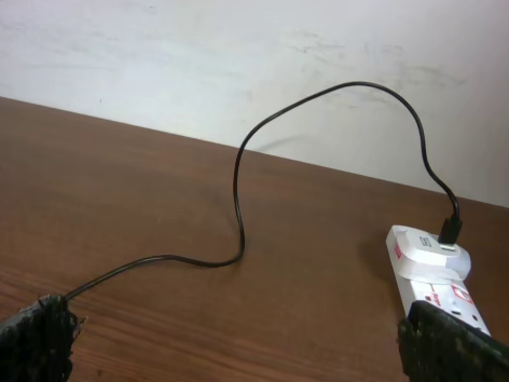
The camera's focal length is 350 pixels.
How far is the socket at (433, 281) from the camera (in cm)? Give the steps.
Physical size ~ 7.1 cm
Opposite edges: (399, 291), (469, 272)
Size in the image = sqrt((469 - 399)**2 + (291 - 272)**2) = 73 px
Depth = focal length * physical size / size in the image = 350 * 7.1 / 73 = 34.0 cm
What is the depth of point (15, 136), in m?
0.539
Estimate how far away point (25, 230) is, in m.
0.358
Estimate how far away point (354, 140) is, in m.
0.605
